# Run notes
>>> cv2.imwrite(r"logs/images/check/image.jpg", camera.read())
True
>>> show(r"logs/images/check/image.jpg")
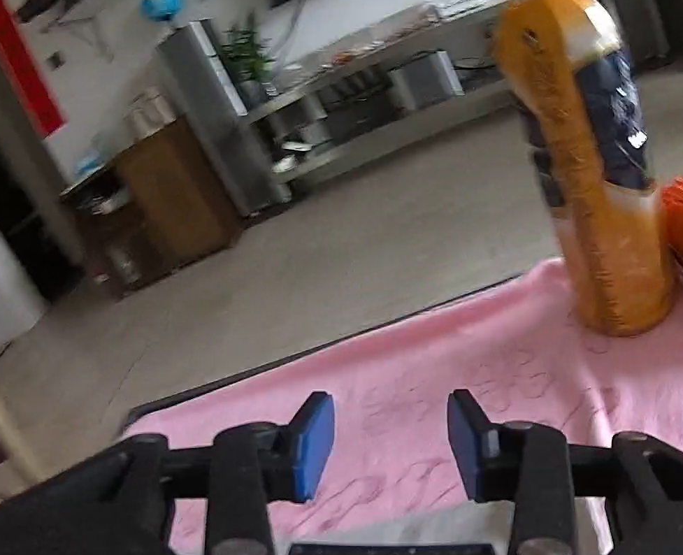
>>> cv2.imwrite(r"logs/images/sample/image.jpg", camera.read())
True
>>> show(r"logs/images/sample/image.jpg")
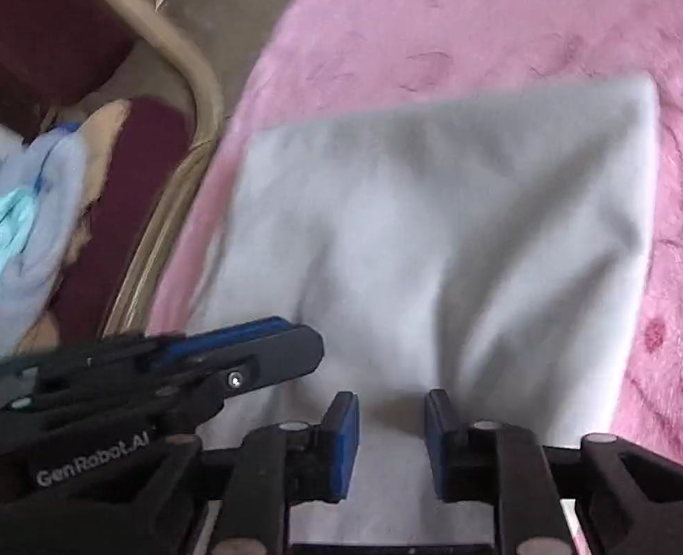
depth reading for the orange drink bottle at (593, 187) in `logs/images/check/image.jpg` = 30cm
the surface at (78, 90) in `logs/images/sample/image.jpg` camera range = 51cm
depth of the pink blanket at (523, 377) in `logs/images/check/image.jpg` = 37cm
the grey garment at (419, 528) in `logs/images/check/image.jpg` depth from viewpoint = 30cm
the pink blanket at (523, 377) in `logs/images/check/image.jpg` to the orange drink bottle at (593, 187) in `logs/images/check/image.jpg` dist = 15cm
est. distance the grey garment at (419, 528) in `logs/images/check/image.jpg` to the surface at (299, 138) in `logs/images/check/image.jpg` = 211cm
